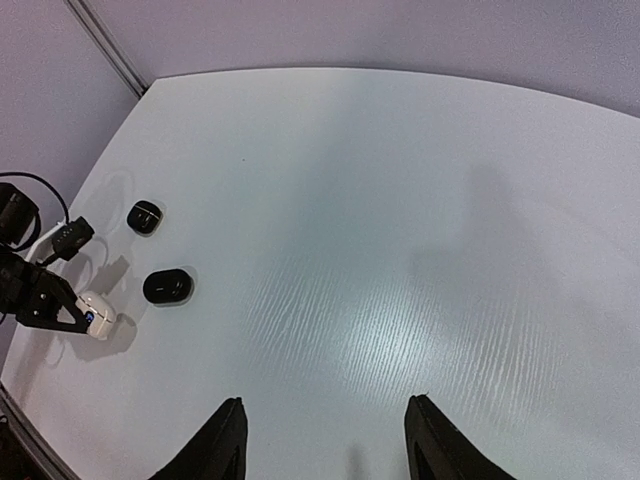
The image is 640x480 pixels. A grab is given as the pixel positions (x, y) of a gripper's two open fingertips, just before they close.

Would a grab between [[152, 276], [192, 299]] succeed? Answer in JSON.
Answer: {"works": true}

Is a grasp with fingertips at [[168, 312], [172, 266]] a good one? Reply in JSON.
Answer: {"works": true}

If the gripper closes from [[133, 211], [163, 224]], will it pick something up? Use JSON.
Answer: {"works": true}

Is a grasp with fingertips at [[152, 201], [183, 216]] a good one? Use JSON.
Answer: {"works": false, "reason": "slips"}

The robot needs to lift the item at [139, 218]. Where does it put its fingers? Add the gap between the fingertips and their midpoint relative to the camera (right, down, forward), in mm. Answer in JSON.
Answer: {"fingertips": [[135, 242], [158, 197]], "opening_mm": 74, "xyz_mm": [-246, -27, 439]}

